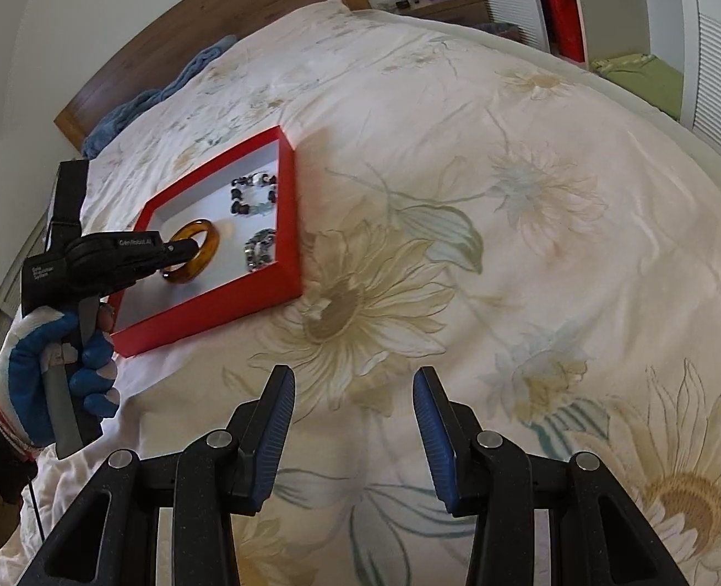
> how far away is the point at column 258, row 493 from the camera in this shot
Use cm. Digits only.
6.2
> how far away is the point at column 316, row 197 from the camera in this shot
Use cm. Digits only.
26.8
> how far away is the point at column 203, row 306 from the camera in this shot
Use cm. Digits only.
22.2
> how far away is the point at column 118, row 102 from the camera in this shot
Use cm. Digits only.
130.3
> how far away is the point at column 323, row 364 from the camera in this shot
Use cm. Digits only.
18.5
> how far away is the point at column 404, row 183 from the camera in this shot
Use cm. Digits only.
23.0
